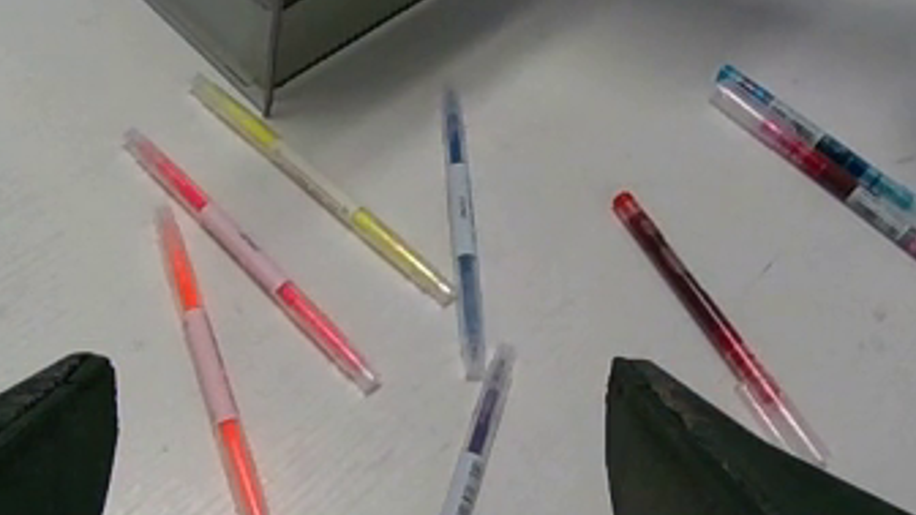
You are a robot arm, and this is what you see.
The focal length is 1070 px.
> A crop window starts centred on the image; to bring it closer to the orange pen seen at 205,352, should it slide left or right?
Options: left | right
left
> If the gripper sweeps from the far left of the camera view to the far right, does it pass the orange pen seen at 205,352 after or before passing its current position?
Options: after | before
before
> Counting pixel columns from the left edge, does the red pen seen at 756,385 sit in a lower-numbered column than the blue pen seen at 472,331?
Options: yes | no
no
> Looking at a see-through print of this image from behind, is the red pen seen at 756,385 to the left or right of the blue pen seen at 472,331?
Options: right | left
left
